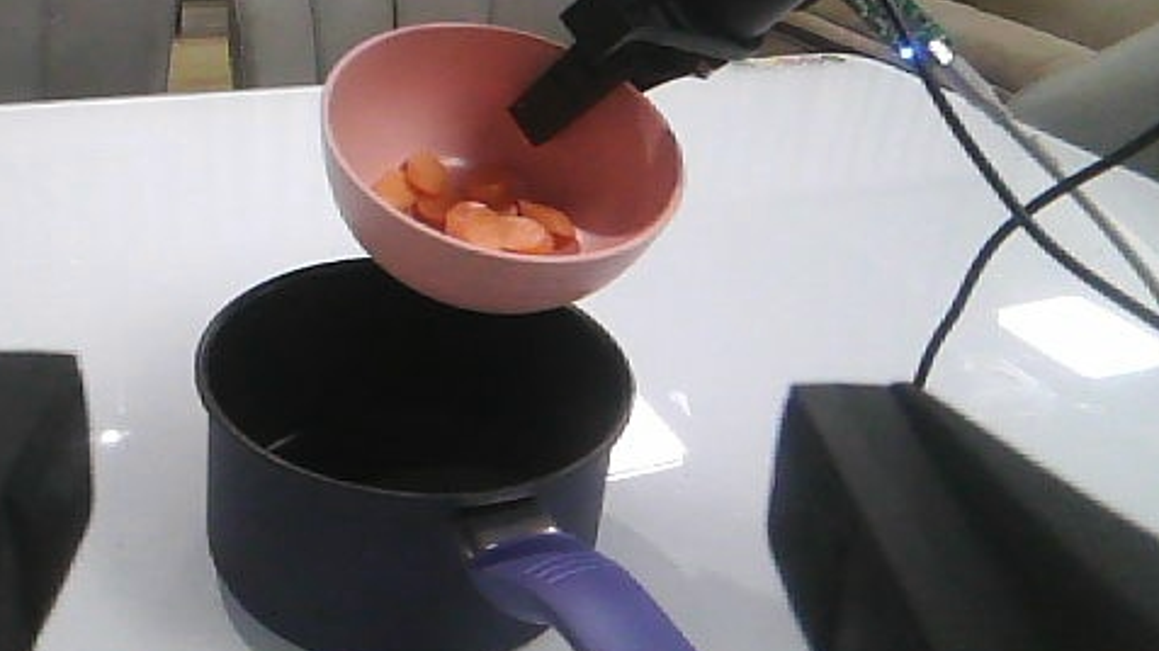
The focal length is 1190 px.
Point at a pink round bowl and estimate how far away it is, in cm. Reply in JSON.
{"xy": [436, 86], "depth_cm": 47.4}
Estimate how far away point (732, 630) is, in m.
0.467
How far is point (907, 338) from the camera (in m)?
0.695
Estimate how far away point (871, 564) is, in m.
0.089
